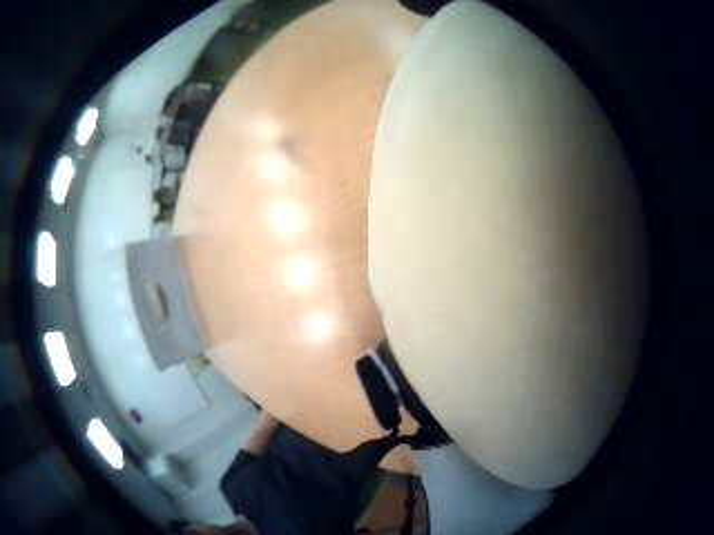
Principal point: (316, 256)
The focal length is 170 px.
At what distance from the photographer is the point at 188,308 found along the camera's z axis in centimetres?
32.8

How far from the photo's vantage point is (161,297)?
29.0 centimetres

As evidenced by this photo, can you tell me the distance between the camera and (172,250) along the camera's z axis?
32.4 cm
